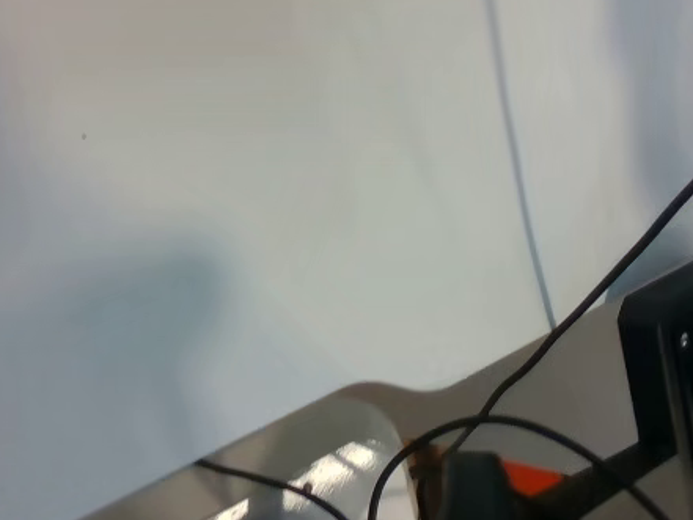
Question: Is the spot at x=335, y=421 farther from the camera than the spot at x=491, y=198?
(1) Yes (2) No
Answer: (1)

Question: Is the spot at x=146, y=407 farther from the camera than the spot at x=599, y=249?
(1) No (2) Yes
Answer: (1)

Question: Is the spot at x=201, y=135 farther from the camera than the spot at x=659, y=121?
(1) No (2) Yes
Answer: (1)

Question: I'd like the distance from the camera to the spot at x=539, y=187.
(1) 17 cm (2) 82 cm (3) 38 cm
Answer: (3)

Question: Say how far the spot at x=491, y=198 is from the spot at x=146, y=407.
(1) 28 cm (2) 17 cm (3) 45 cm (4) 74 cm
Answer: (2)

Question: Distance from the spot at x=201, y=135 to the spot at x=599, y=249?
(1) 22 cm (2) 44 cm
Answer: (1)

